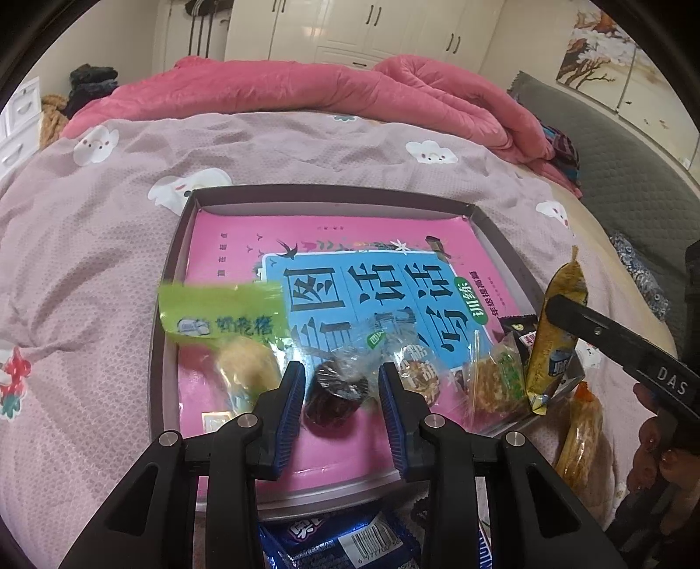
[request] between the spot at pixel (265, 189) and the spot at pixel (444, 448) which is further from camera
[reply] The spot at pixel (265, 189)
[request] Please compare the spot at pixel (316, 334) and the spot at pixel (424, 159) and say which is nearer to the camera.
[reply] The spot at pixel (316, 334)
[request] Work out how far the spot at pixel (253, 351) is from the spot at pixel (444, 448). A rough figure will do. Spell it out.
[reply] Nine centimetres
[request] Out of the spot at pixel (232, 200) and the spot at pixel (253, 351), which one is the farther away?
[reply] The spot at pixel (232, 200)
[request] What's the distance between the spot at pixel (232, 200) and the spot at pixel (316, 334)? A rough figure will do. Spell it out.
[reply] Fourteen centimetres
